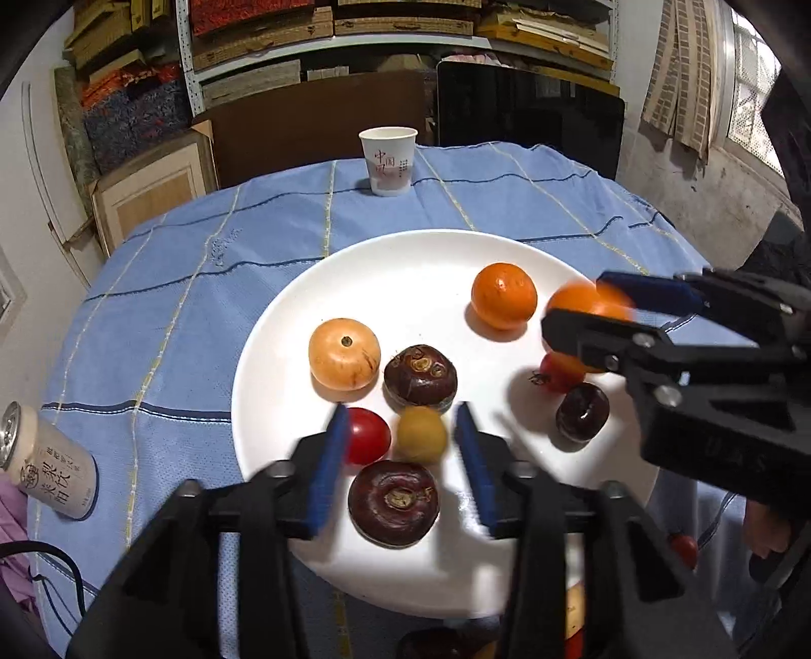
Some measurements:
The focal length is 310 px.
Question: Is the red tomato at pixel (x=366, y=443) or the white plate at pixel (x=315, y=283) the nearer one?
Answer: the red tomato

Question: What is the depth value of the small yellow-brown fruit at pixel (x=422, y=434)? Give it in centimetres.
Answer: 13.0 centimeters

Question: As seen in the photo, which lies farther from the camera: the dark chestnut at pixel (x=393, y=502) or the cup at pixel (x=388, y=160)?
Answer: the cup

